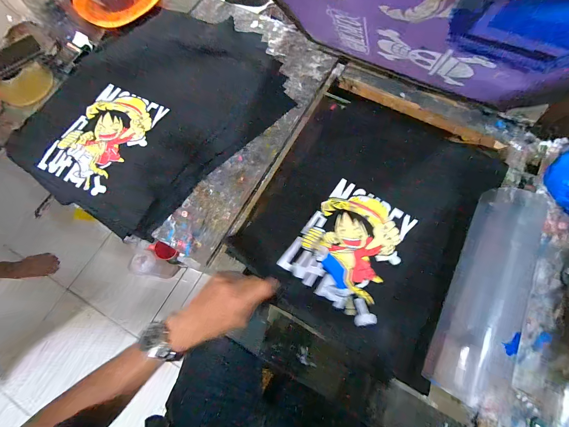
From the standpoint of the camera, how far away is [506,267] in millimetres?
444

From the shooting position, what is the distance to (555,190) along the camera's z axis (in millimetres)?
504

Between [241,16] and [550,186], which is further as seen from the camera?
[241,16]

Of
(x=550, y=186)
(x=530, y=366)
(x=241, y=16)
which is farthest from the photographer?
(x=241, y=16)

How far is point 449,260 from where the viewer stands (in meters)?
0.460

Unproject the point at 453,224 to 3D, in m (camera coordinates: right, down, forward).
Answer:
(0.320, 0.021, 0.495)

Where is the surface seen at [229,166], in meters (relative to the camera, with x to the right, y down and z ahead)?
(-0.116, -0.098, 0.545)

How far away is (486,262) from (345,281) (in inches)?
9.82

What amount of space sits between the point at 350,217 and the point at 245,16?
2.030 feet

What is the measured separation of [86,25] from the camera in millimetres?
627

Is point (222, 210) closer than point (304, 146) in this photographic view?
Yes

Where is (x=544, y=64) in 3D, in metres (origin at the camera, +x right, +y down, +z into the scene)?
(0.489, -0.279, 0.490)

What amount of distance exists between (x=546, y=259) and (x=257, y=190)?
0.556 meters

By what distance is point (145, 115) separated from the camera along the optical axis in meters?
0.571

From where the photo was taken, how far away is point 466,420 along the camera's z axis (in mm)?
403

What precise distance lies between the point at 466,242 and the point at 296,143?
385 millimetres

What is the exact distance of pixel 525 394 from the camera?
1.347 ft

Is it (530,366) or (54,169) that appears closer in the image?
(530,366)

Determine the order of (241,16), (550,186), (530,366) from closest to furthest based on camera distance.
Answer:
(530,366) < (550,186) < (241,16)

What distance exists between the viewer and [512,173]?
551mm

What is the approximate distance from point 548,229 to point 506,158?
0.554ft

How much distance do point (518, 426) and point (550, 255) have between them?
0.955 ft

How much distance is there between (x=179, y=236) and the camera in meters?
0.518
